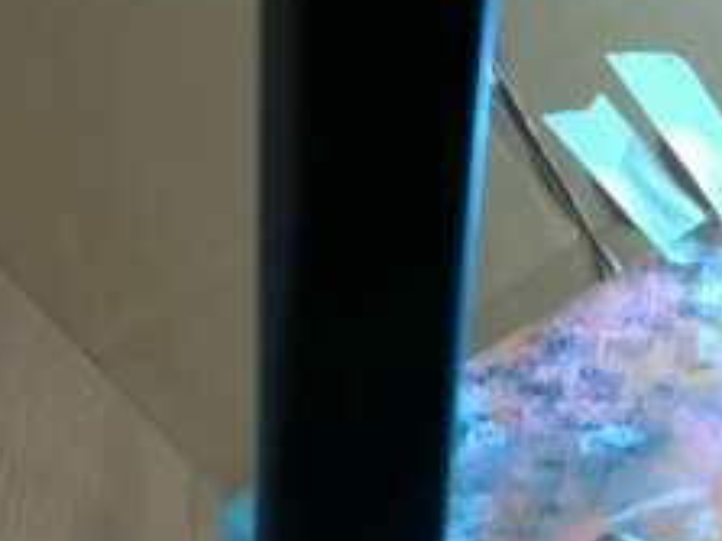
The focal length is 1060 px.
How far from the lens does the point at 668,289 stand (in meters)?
1.048

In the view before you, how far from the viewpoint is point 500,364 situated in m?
1.059

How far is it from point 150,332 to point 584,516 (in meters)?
0.532

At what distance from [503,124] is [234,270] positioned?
26.7 cm

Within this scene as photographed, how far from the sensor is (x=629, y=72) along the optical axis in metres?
0.929

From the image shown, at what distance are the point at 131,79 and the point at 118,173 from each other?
0.081 meters

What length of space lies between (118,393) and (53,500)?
0.213m

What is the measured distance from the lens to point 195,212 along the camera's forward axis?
92.4 centimetres

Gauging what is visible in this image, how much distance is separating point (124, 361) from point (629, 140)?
19.57 inches

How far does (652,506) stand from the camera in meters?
1.174

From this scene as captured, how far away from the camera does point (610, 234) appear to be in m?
0.995

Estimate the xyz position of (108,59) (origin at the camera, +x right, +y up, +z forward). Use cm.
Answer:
(-20.5, 16.7, 85.7)

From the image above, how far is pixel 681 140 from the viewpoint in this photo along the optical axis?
0.963 meters

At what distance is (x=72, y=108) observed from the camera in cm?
86.9

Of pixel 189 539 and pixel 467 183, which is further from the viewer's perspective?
pixel 189 539

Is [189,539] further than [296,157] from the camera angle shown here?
Yes

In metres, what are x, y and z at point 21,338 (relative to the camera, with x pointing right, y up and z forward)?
(-0.291, -0.058, 0.881)

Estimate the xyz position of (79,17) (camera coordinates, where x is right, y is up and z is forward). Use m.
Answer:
(-0.223, 0.197, 0.840)

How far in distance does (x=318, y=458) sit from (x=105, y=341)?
95.0 centimetres

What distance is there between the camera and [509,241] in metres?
0.981
